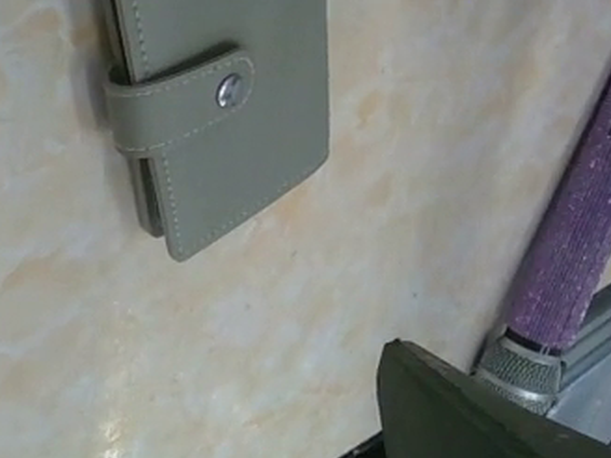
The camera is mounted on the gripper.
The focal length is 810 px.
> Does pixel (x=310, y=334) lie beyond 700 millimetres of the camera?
no
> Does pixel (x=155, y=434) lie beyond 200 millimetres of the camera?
yes
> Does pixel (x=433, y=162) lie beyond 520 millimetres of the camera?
no
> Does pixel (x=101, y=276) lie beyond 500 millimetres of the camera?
no
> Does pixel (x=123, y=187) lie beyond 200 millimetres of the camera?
yes
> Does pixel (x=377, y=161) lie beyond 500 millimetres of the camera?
no
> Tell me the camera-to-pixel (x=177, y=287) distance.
278 millimetres
